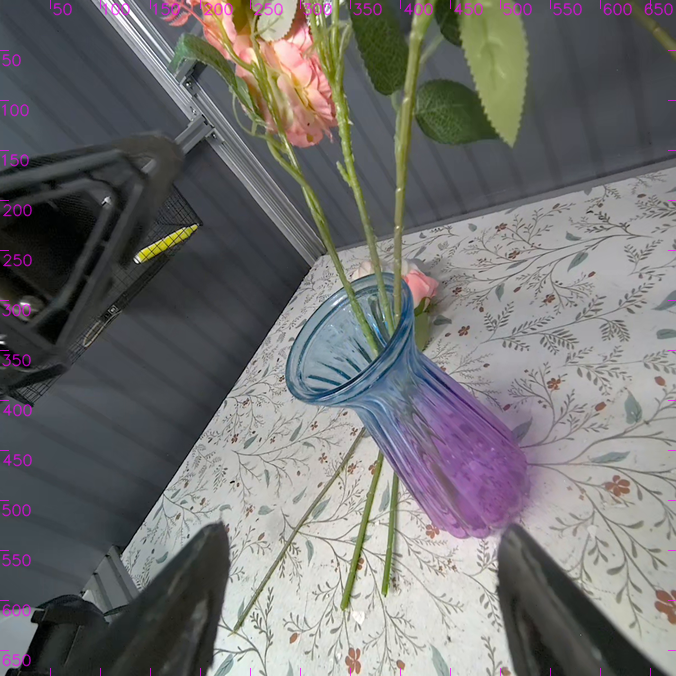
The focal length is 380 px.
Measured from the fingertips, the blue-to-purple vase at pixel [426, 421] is 17.4 centimetres away.
